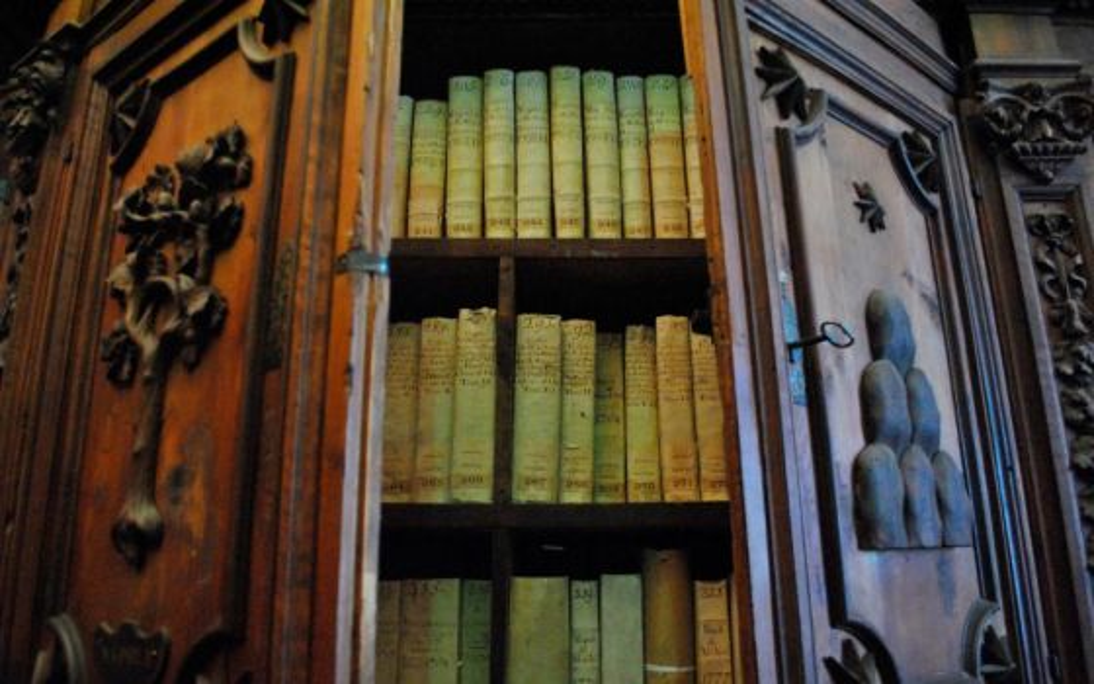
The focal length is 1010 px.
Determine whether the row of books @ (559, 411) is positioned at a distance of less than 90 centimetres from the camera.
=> no
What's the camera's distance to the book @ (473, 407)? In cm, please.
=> 174
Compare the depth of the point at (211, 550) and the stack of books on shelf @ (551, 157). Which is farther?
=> stack of books on shelf @ (551, 157)
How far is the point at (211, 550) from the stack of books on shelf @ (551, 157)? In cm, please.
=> 92
